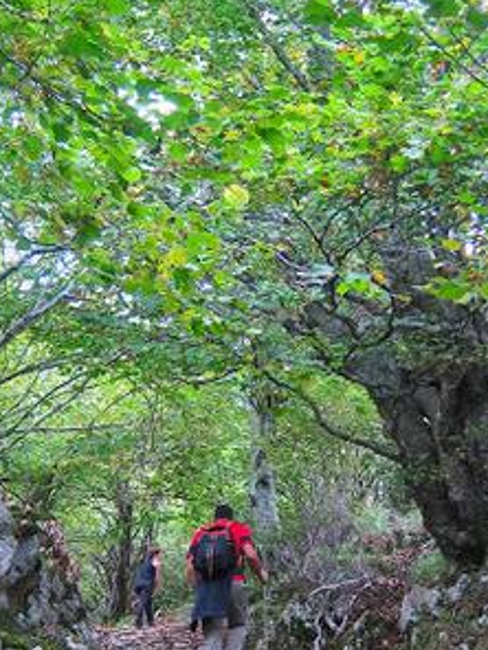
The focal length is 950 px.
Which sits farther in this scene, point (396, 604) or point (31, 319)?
point (396, 604)

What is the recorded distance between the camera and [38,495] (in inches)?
643

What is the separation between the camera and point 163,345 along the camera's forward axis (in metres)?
10.2

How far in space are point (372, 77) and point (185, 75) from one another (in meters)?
1.88

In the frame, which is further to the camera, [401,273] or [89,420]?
[89,420]

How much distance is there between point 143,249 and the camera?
19.3 ft

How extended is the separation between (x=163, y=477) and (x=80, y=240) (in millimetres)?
16665

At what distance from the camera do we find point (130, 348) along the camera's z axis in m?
10.6

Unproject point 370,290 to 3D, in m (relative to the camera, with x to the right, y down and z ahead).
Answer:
(0.97, -0.25, 7.47)

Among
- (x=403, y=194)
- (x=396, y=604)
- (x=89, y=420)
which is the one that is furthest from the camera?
(x=89, y=420)

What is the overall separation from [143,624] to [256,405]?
5.35 m

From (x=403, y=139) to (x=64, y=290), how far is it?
3790mm

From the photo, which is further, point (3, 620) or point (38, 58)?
point (3, 620)

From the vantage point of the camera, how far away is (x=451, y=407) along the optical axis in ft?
34.1

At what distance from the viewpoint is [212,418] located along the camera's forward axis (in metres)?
20.3

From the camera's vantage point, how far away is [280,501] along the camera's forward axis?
1875 centimetres

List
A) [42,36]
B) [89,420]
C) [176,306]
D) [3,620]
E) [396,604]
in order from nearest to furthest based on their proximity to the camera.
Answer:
1. [42,36]
2. [176,306]
3. [3,620]
4. [396,604]
5. [89,420]

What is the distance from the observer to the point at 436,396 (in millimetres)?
10724

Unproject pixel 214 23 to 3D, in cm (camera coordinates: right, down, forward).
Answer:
(-32, -316, 1040)

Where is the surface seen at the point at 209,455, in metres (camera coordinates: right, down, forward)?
(-0.77, 2.97, 21.35)

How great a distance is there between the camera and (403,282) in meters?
10.1

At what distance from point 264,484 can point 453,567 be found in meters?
6.05

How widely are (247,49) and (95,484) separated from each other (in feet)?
40.5
